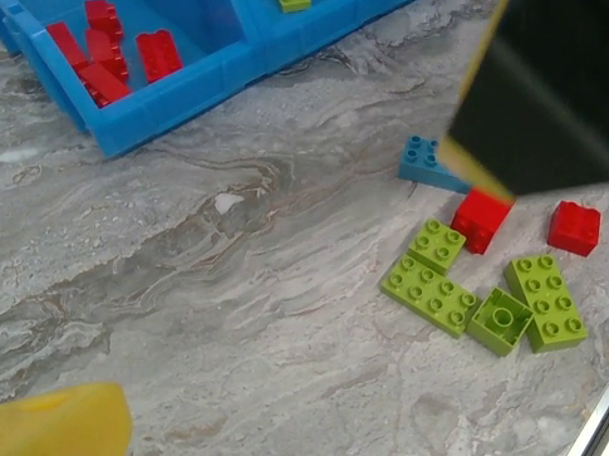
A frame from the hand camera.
- Hauling the small teal lego at (418,167) over to the lime green lego at (533,278), which side of the small teal lego at (418,167) is the leading side, left or right?
- Right.
- Once the picture is given a quarter turn to the right, is the long green brick at (436,246) positioned lower or higher than the lime green lego at (533,278)?
- Higher.
- If this picture were rotated 90 degrees counterclockwise, which of the small teal lego at (418,167) or the lime green lego at (533,278) would be further left?
- The small teal lego.
- With y pointing up, when moving the mouse from the long green brick at (436,246) to the small teal lego at (418,167), is the vertical offset positive or negative?
- Positive.
